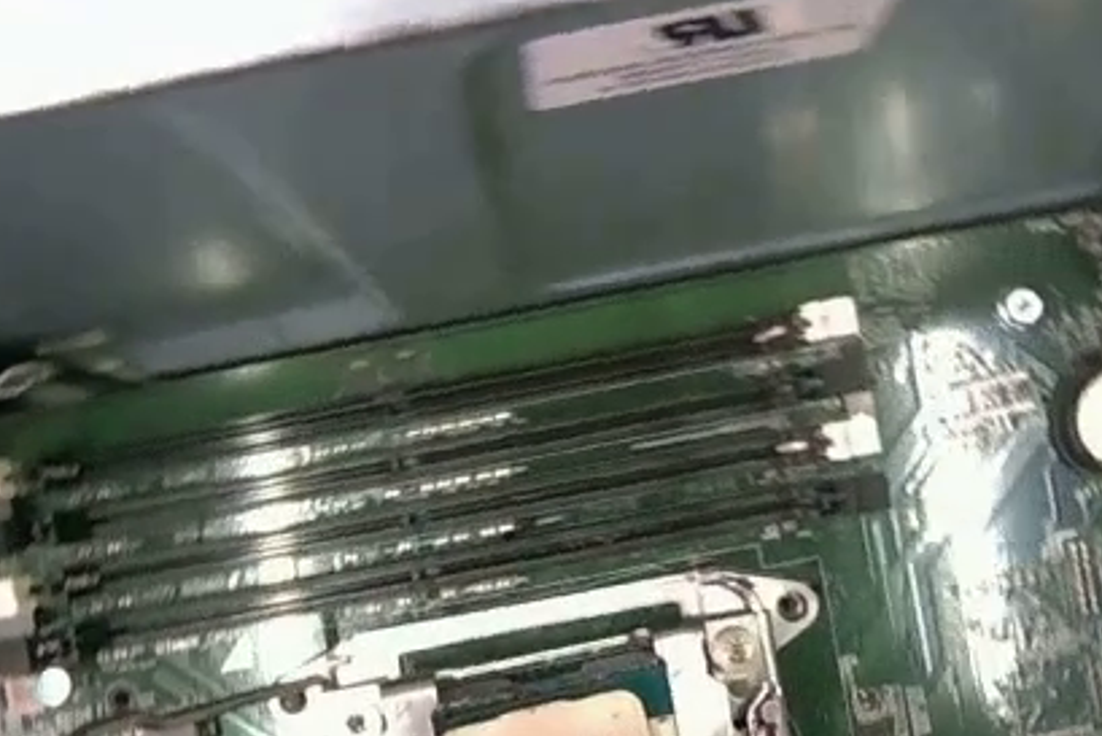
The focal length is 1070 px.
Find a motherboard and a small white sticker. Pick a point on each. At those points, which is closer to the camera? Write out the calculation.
Motherboard: at (868, 575), depth ≈ 20.1 cm
Small white sticker: at (820, 22), depth ≈ 9.0 cm
Compare the depths: 9.0 < 20.1
Closer to the camera: small white sticker
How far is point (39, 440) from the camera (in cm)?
20.0
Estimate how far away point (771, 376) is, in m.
0.20
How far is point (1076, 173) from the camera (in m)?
0.18
